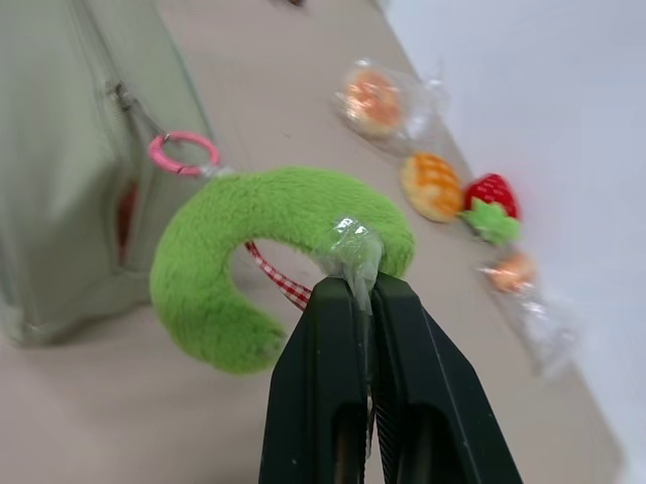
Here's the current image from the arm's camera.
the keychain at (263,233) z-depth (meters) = 0.109
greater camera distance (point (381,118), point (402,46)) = point (402,46)
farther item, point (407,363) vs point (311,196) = point (311,196)
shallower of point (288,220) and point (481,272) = point (288,220)
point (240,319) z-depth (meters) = 0.106
